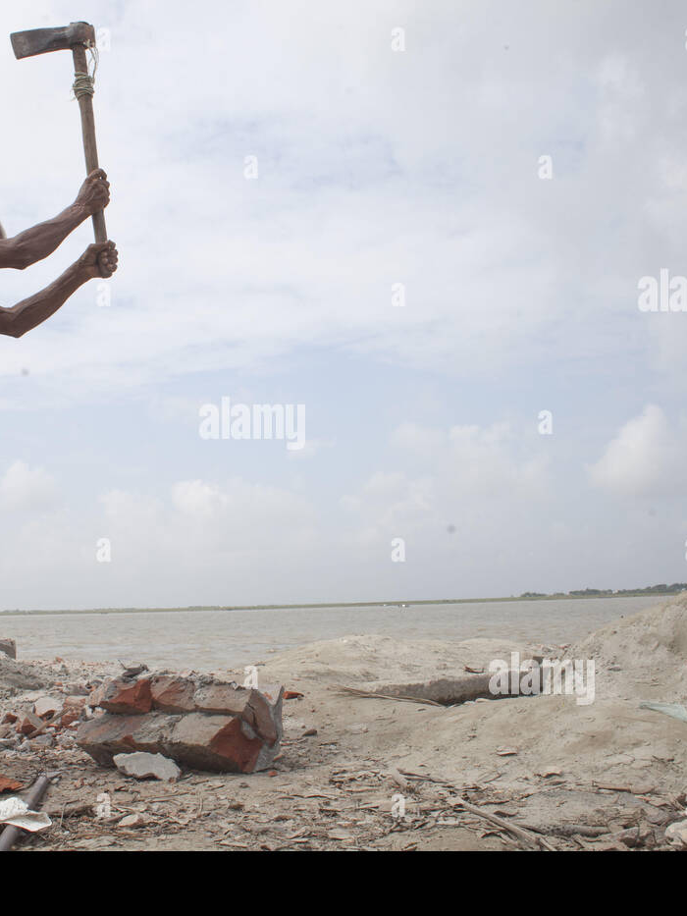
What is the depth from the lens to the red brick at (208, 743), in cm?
312.7
